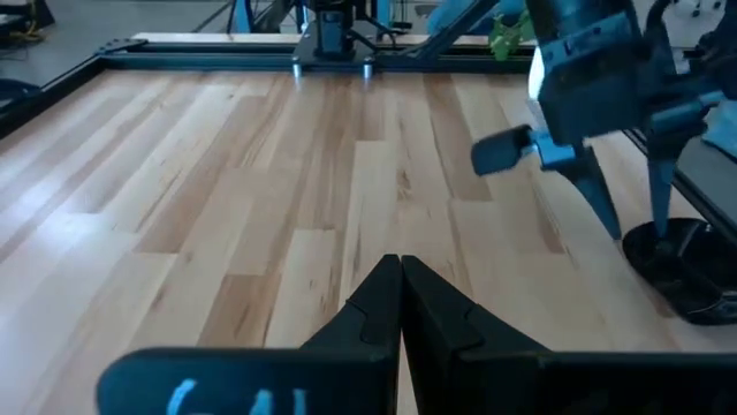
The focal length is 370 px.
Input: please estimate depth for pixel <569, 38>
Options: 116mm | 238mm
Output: 238mm
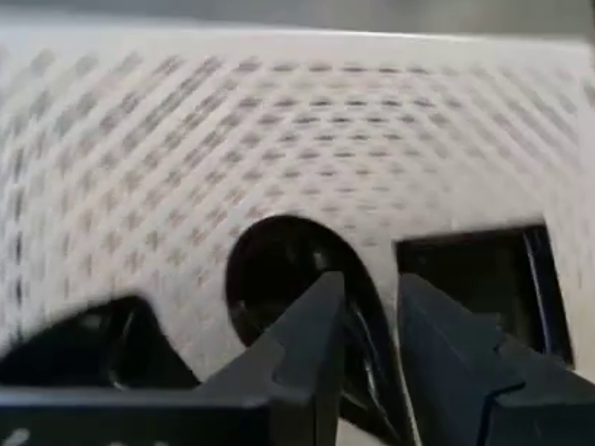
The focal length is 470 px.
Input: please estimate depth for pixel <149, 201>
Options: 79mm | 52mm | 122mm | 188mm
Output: 188mm
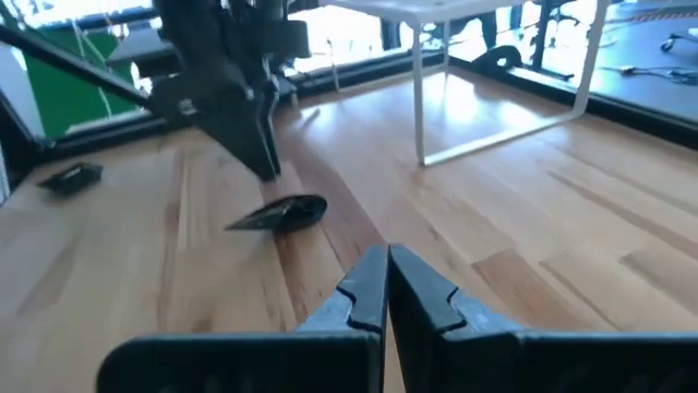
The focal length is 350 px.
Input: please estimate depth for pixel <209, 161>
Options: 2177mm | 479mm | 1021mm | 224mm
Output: 479mm
